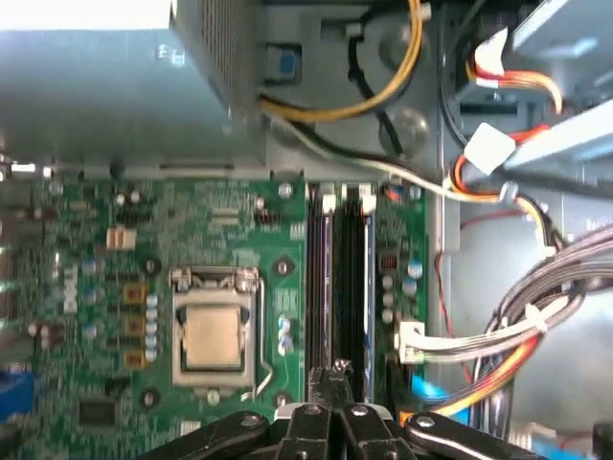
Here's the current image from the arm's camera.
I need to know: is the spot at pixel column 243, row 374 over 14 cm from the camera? Yes
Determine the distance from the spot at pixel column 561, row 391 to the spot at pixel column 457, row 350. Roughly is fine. Around 12 cm
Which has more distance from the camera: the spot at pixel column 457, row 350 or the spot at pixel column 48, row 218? The spot at pixel column 48, row 218
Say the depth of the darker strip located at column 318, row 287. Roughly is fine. Around 21 cm
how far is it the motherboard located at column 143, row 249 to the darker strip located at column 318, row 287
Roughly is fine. Around 10 cm
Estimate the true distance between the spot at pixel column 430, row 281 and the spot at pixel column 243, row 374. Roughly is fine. Around 12 cm
